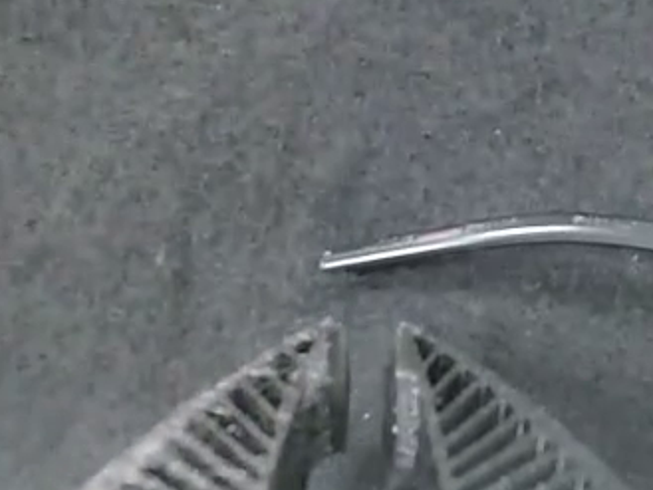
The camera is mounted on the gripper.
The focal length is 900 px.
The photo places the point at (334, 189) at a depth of 15.1 cm.
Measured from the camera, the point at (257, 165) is 15.4 cm away.
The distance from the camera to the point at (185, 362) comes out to 14.6 cm.
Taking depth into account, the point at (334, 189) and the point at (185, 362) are 3.7 cm apart.
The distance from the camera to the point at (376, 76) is 16.1 cm.
